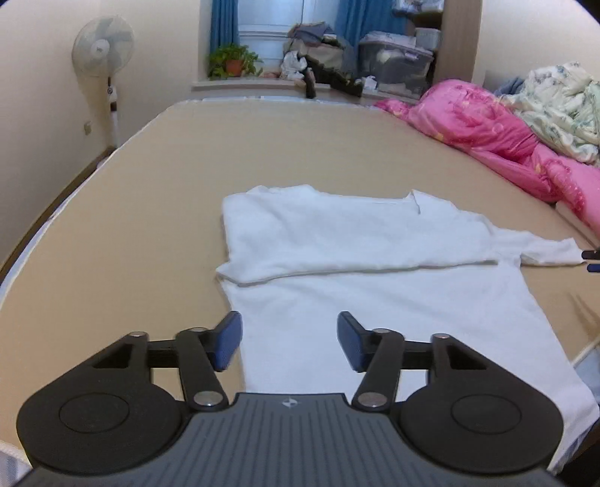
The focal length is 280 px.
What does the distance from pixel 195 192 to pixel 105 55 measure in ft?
5.068

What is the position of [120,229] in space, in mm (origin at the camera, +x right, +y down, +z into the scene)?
(-266, -33, 375)

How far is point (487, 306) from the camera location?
30.3 cm

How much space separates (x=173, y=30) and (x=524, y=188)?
2167 millimetres

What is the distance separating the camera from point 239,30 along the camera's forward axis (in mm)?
1879

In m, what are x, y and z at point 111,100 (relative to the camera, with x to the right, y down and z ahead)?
(-1.194, -0.989, 1.365)

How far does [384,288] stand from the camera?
1.045 feet

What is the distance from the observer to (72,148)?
4.248ft

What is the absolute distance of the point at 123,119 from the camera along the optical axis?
158.0cm

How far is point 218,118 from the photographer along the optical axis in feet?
3.008

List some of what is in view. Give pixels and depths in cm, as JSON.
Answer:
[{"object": "white shirt", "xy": [375, 292], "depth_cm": 31.3}, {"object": "pink quilt", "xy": [488, 123], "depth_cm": 86.9}]

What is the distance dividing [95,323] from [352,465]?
0.307 m

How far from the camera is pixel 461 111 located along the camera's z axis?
0.961 metres

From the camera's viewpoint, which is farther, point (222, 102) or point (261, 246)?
point (222, 102)

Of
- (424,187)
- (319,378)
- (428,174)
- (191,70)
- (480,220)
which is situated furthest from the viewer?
(191,70)

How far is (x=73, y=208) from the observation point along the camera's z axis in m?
0.413

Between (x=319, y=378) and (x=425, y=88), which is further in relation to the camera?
(x=425, y=88)

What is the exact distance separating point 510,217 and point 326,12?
2.486 meters
